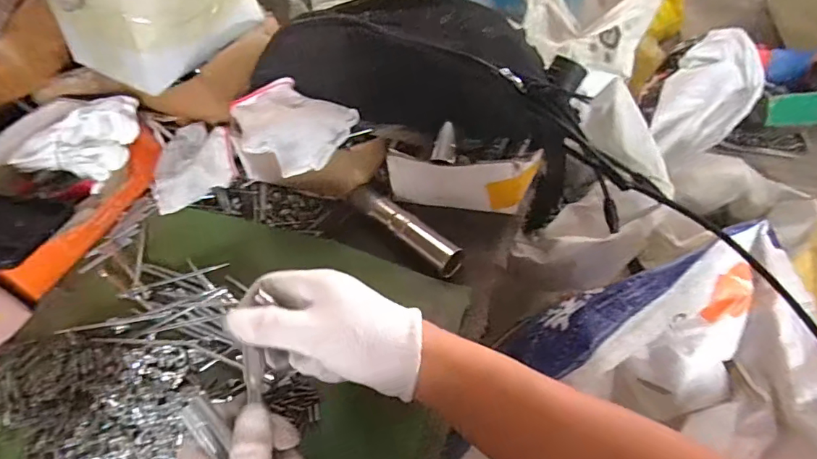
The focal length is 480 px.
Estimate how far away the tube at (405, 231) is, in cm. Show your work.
Opposite edges: (358, 188), (459, 269)
Physical size ≈ 12.0 cm
Size in the image = √((459 − 358)² + (269 − 188)²) = 129 px
Depth = focal length × physical size / size in the image = 480 × 12.0 / 129 = 44.7 cm
